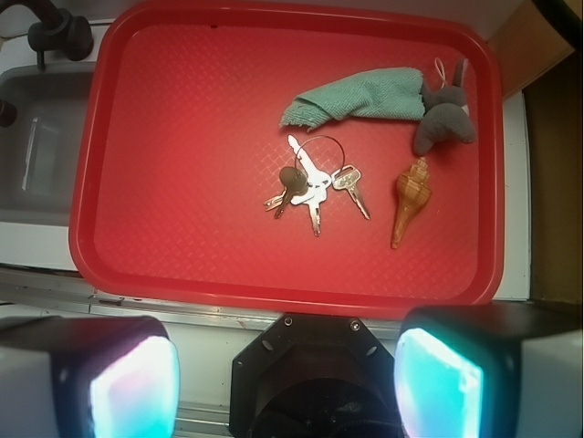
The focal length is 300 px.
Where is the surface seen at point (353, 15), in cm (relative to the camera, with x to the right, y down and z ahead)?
(8.0, -21.7, 30.2)

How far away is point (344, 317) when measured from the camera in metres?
0.281

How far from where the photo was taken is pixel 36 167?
320mm

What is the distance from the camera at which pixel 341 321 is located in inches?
11.00

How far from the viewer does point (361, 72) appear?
0.301 metres

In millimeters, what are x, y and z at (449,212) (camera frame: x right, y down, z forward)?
(176, -12, 301)

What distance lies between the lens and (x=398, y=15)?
304mm

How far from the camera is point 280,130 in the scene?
309mm

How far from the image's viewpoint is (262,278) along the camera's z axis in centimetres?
29.6

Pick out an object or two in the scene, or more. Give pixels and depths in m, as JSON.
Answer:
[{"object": "gray animal", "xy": [443, 119], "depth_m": 0.270}]

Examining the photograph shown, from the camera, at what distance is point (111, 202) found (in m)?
0.303

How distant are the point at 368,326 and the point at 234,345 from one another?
0.133 m

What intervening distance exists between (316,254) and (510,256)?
0.209 meters

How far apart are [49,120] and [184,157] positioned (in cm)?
17.3

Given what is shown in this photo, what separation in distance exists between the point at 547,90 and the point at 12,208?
1.959 feet
